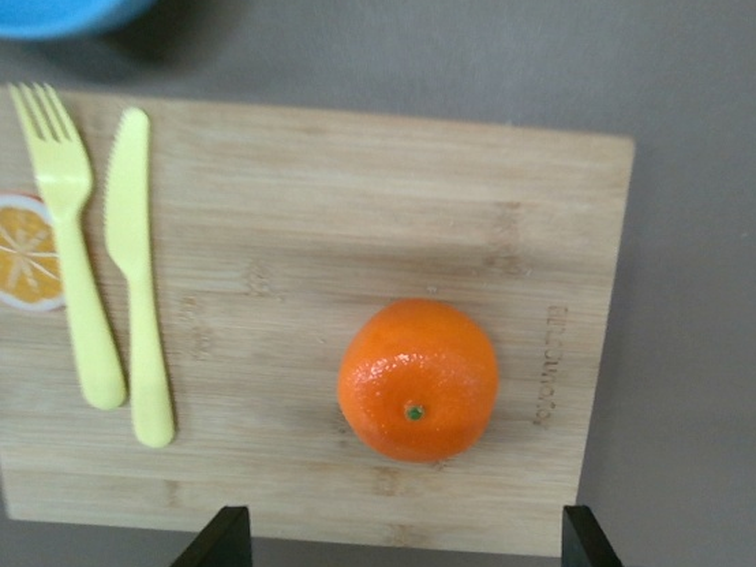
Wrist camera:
Suppose you drive the end effector forward by 6in. Would you still come up short of the bamboo cutting board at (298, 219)? No.
How far left/right, up/down and in/out from the fingertips is the orange at (416, 387)? The three-part move needed to put the fingertips on the orange at (416, 387) is 0.0in right, 1.1in up and 2.4in forward.
What's the sideways correction so the jaws line up with the bamboo cutting board? The left/right displacement of the bamboo cutting board relative to the tool tip is 2.3in left.
How far do I shift left or right to line up with the yellow knife? To be in line with the yellow knife, the fingertips should slide 5.6in left.
Which direction, up or down in its own view, must the hand go to point right at the bamboo cutting board? Seen from the hand camera, aiming at the bamboo cutting board calls for a shift up.
What is the projected distance from the fingertips to the yellow knife along the approach direction? The approach depth from the fingertips to the yellow knife is about 4.0in.
